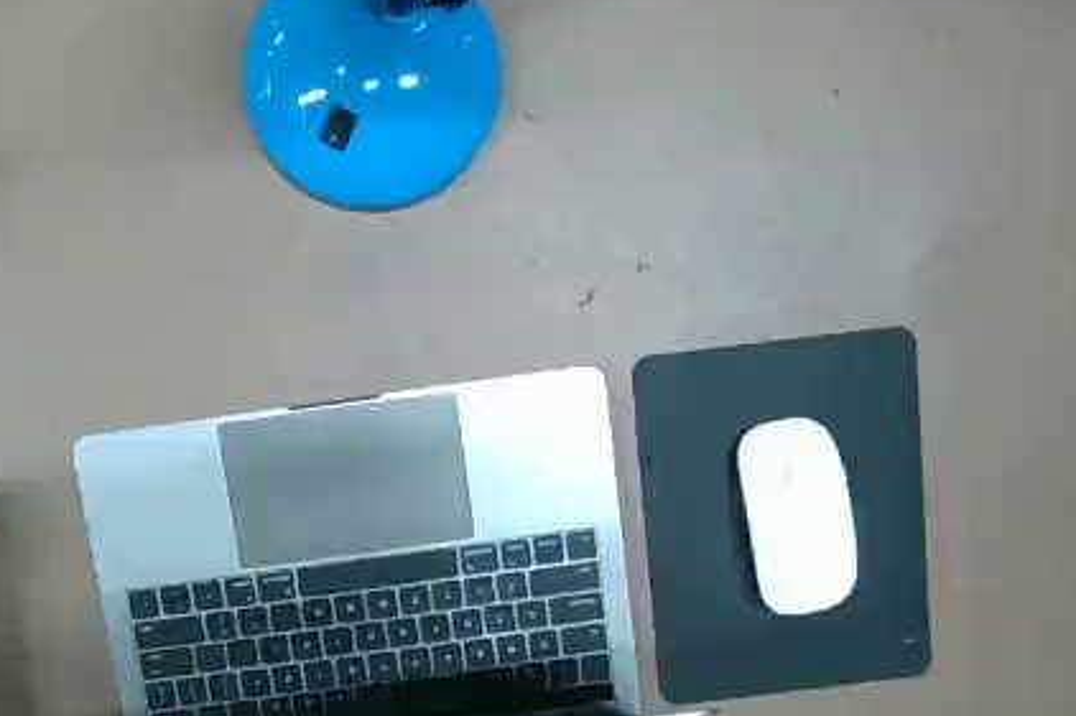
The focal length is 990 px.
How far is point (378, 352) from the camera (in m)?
0.561
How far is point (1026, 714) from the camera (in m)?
0.592
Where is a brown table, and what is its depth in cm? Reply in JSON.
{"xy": [1044, 141], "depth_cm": 54.4}
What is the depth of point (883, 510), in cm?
57.4
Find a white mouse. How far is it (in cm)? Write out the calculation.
Pixel: (794, 515)
Opposite edges: (783, 418), (814, 612)
Apparent size = sqrt((814 - 783)^2 + (612 - 418)^2) = 196 px
Real size ≈ 11.3 cm
Distance = focal length * real size / apparent size = 990 * 11.3 / 196 = 57.1 cm
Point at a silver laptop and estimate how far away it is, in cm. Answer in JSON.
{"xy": [358, 577], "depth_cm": 57.4}
